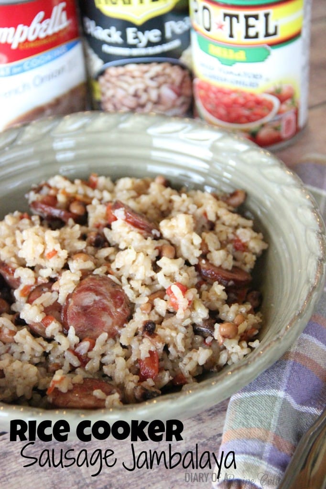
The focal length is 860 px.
Operator: Estimate the distance between the camera and the sliced sausage at (x=81, y=395).
Options: 0.086 m | 0.376 m | 0.180 m | 0.041 m
Robot: 0.376 m
Operator: What's the distance between the sliced sausage at (x=81, y=395) and the diced tomato piece at (x=173, y=296)?
Options: 0.065 m | 0.043 m
Robot: 0.065 m
Operator: Please estimate the real-world length of the sliced sausage at (x=81, y=395), taking its longest visible dimension.
Options: 0.030 m | 0.053 m
Robot: 0.030 m
